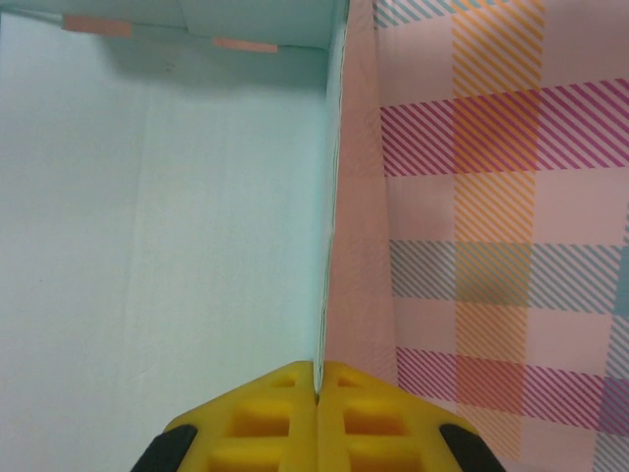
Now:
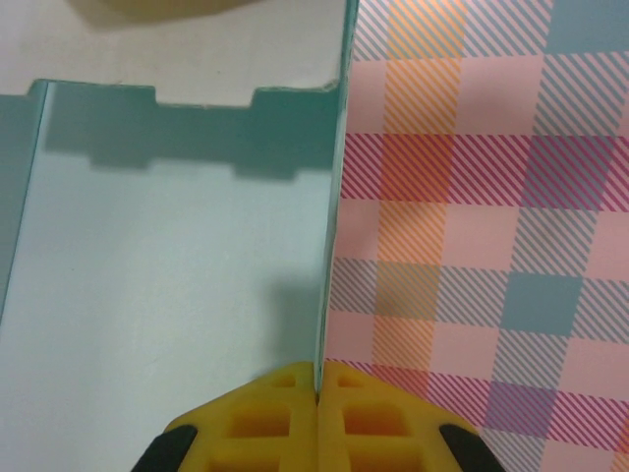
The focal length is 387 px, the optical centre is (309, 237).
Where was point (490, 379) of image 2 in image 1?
[604, 374]
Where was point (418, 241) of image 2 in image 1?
[502, 217]
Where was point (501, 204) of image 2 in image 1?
[607, 165]
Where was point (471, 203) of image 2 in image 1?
[566, 167]
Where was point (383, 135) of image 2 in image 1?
[454, 100]
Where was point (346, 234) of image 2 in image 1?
[418, 215]
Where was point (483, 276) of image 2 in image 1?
[587, 254]
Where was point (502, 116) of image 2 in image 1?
[605, 56]
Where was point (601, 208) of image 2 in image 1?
out of view
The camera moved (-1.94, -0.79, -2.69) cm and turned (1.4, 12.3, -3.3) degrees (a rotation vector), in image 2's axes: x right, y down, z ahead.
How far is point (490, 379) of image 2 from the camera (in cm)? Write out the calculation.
Same point in image 1: (604, 374)
Lens distortion: small
Corrected for the turn = (604, 374) rotated by (-1.4, -12.3, 3.3) degrees = (484, 380)
Parallax in x = 484 - 490 = -6 px, too small to triangulate
Depth by eye ≈ 56.9 cm
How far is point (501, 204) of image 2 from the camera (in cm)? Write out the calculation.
Same point in image 1: (607, 165)
Lens distortion: small
Corrected for the turn = (607, 165) rotated by (-1.4, -12.3, 3.3) degrees = (494, 196)
Parallax in y = 196 - 204 = -8 px, too small to triangulate
Depth by eye ≈ 49.0 cm
